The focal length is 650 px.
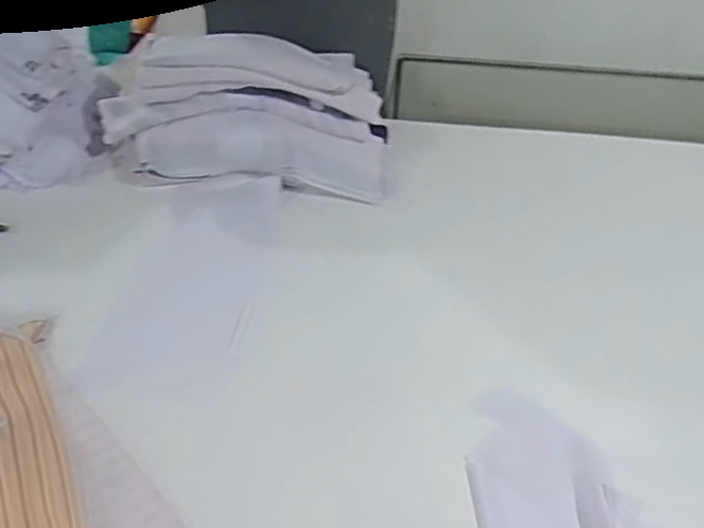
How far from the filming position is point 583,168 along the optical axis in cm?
114.9

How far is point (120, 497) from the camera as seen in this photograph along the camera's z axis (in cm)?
64.3

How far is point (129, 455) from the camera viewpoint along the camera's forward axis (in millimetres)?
685

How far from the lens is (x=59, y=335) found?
2.598ft

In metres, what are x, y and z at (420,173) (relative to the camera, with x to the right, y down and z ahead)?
(0.115, -0.152, 1.091)

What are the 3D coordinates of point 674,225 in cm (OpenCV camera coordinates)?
(54.3, -6.5, 109.0)

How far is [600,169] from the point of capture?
1.146 metres

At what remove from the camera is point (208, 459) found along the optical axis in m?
0.700

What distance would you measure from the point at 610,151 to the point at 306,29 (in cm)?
58.3

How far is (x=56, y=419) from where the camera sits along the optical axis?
69.8 centimetres

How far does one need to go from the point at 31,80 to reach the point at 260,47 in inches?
13.90

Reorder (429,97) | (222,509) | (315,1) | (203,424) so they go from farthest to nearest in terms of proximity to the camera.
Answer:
(429,97), (315,1), (203,424), (222,509)

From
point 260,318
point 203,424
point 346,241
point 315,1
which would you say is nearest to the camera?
point 203,424

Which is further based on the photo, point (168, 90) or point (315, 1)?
point (315, 1)

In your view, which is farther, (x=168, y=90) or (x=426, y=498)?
(x=168, y=90)

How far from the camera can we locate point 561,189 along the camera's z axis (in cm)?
113.2

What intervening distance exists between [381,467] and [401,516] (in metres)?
0.065

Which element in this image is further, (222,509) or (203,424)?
(203,424)

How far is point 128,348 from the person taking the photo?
79.9 centimetres

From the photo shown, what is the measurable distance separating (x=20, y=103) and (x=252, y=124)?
348mm

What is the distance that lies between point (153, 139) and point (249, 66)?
0.631 ft

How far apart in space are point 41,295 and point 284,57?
52.7cm

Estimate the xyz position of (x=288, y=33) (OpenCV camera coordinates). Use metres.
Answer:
(-0.112, -0.409, 1.153)
